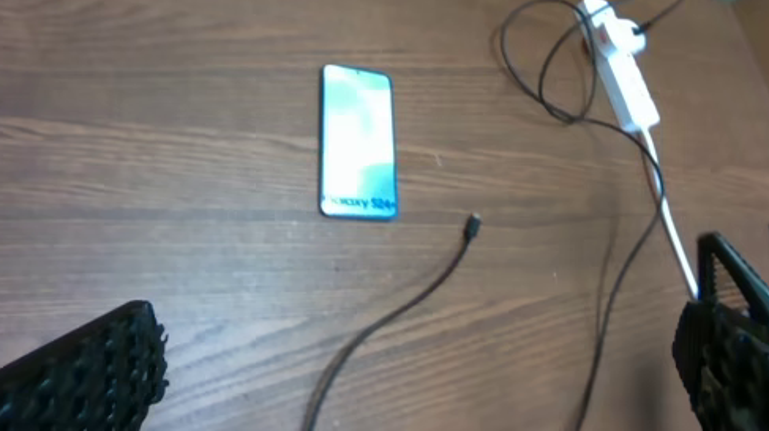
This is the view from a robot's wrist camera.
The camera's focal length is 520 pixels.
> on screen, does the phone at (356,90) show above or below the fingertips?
The phone at (356,90) appears above the fingertips in the photo.
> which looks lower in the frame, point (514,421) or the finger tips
Point (514,421) is lower in the frame.
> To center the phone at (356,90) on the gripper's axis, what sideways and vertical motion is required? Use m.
Move 0.05 metres to the left and 0.11 metres down.
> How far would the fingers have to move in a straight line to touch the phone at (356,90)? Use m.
Something like 0.44 metres.
